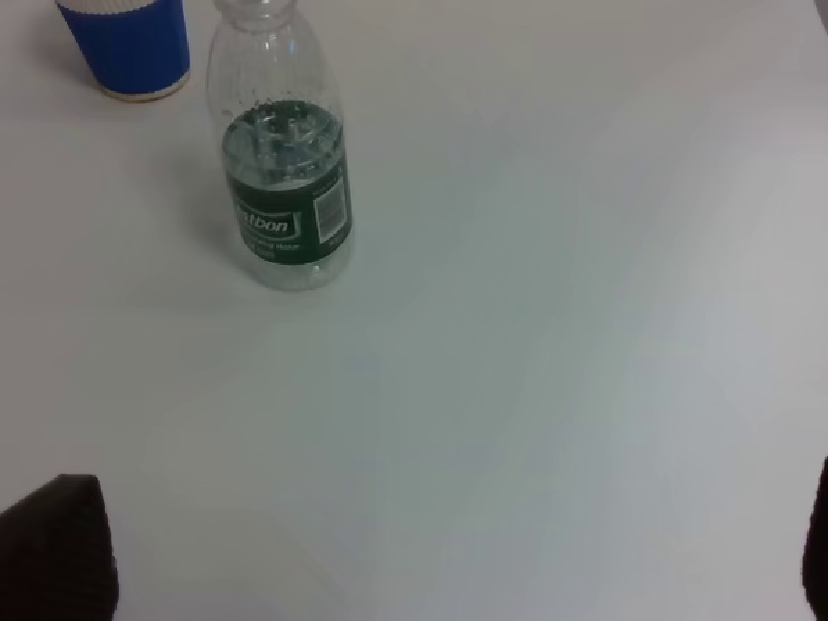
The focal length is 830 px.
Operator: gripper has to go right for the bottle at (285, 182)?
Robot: no
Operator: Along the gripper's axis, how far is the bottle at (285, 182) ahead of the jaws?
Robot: 281 mm
